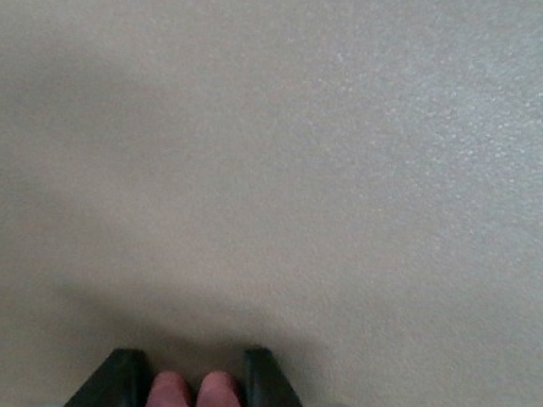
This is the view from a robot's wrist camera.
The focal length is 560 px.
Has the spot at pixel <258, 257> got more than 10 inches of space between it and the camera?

no

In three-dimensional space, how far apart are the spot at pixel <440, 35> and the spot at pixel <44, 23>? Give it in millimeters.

105 millimeters or so.

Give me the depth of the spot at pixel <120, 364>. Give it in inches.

The depth is 6 inches.

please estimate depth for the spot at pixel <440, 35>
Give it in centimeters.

Depth: 15 centimeters.

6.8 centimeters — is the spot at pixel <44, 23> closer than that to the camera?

no

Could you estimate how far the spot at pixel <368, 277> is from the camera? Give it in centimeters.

Around 16 centimeters.

